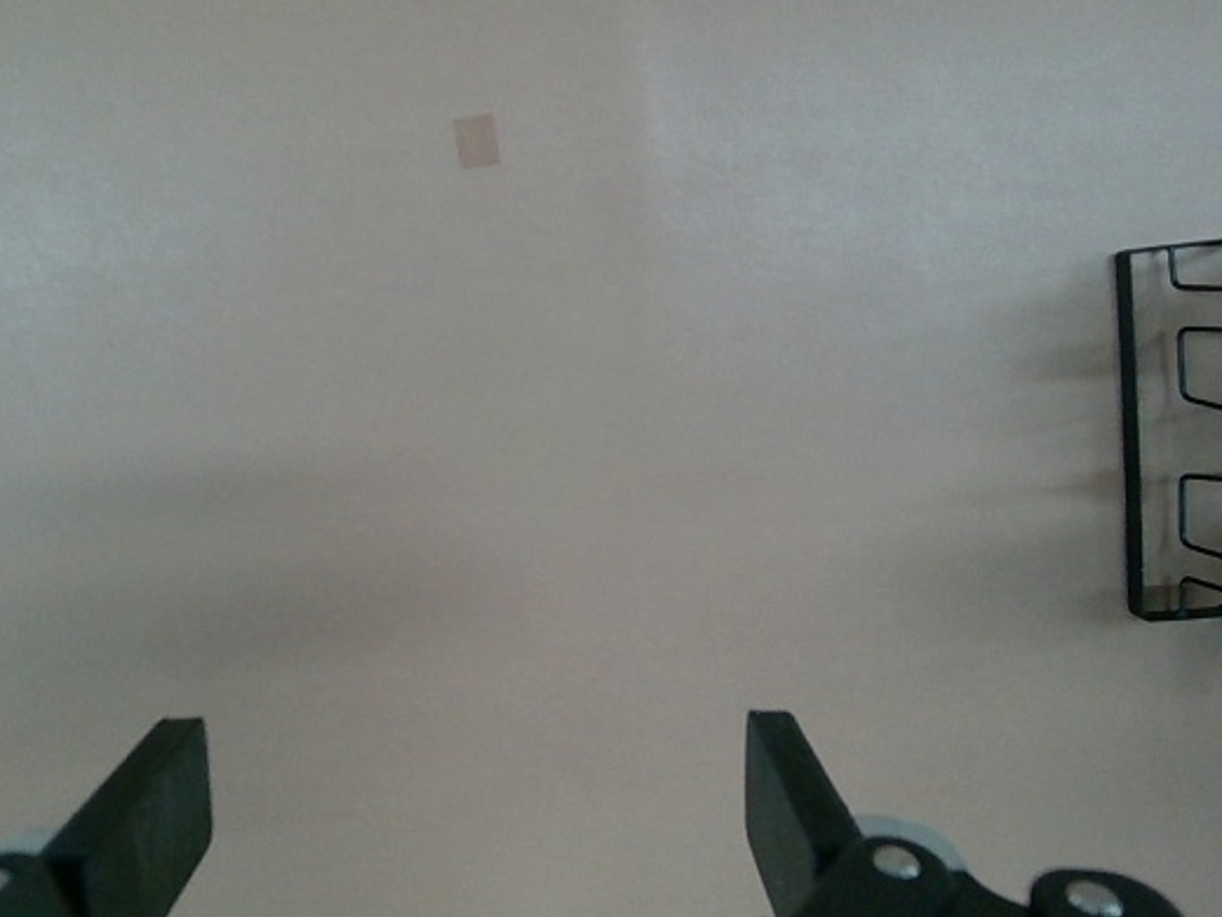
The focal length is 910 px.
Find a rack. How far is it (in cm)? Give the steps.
Position in the image: (1197, 304)
Opposite edges: (1198, 241), (1198, 617)
Size in the image = 617 - 241 = 376 px
Real size ~ 22.9 cm
Depth = focal length * real size / size in the image = 910 * 22.9 / 376 = 55.4 cm
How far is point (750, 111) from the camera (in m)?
0.534
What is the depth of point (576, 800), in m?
0.569
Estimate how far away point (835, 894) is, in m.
0.099
